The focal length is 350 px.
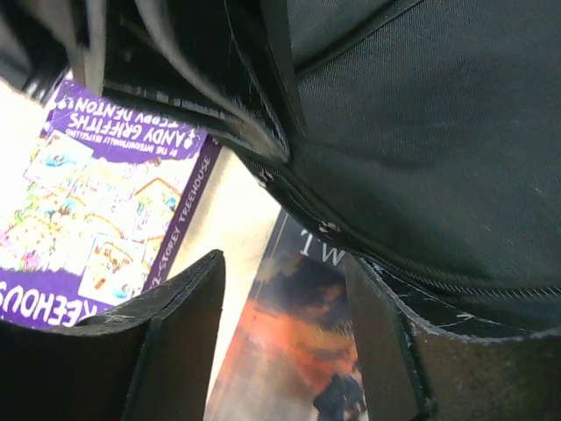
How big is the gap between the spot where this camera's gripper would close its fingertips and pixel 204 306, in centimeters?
4.7

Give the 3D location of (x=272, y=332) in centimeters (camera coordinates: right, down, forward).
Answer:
(-0.8, 6.1, 17.9)

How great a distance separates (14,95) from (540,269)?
0.418 metres

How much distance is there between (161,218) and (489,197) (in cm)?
18.4

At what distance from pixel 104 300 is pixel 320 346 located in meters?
0.137

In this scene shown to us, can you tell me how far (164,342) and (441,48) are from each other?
0.195 metres

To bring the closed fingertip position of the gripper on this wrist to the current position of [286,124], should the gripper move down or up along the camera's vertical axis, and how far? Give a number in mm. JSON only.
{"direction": "up", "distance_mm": 55}

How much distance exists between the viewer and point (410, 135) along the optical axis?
0.182m

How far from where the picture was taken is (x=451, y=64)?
0.181 m

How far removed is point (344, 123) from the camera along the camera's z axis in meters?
0.191

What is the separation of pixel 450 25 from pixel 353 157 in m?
0.089

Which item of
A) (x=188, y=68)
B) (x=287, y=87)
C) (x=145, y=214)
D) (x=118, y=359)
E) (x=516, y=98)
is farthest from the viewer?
(x=145, y=214)

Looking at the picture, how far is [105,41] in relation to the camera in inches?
3.30

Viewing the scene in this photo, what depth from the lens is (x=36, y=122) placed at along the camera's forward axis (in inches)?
11.52

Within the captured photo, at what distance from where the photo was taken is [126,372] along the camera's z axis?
59 millimetres

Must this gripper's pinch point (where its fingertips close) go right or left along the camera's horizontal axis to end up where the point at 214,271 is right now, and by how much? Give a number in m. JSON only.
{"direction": "left", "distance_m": 0.025}

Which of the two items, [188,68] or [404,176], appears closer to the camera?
[188,68]

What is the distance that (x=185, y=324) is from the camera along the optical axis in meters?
0.091

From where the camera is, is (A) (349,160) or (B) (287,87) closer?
(B) (287,87)

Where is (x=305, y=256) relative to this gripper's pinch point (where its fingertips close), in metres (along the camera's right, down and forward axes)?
(0.011, 0.004, 0.036)

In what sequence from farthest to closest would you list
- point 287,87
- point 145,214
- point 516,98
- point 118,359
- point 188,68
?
1. point 145,214
2. point 516,98
3. point 287,87
4. point 188,68
5. point 118,359

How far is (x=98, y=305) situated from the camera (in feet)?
0.695

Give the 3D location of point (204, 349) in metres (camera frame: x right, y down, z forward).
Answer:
(-0.027, 0.043, 0.111)

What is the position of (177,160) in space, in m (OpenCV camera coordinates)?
(-0.072, -0.036, 0.224)

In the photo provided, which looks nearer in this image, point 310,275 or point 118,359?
point 118,359

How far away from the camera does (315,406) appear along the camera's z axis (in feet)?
0.536
